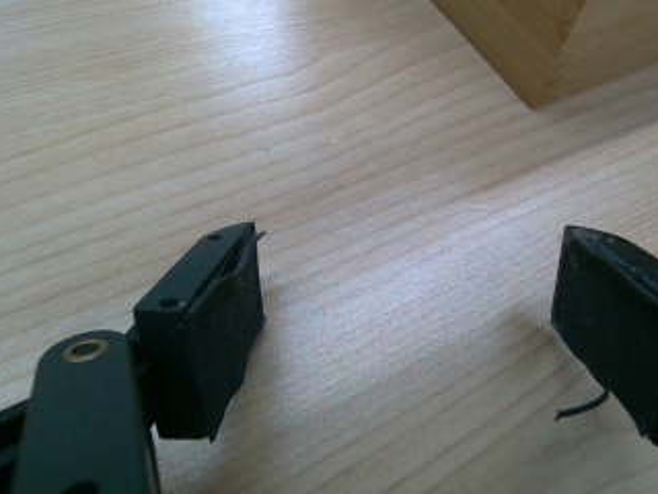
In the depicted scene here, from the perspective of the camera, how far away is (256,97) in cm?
14.2

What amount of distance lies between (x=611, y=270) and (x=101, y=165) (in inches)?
5.07

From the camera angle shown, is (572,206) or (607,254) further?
(572,206)

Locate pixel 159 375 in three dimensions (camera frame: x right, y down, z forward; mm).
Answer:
(-24, 19, 67)

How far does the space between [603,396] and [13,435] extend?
0.110m

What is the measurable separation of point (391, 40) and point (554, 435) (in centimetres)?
13.1

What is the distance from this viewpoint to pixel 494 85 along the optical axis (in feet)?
0.469

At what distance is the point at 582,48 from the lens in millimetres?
121

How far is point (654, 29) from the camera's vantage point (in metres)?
0.129

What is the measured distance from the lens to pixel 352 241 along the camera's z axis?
117 millimetres

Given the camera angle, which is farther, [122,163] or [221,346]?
[122,163]

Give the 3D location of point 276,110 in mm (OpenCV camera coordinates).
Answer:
(-16, -42, 139)

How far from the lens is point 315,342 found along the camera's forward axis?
105 millimetres

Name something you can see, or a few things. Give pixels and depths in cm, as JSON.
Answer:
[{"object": "box", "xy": [585, 40], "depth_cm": 11.9}]

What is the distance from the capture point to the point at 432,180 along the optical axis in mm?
126

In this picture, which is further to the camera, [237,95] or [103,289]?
[237,95]

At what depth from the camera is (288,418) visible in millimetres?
98
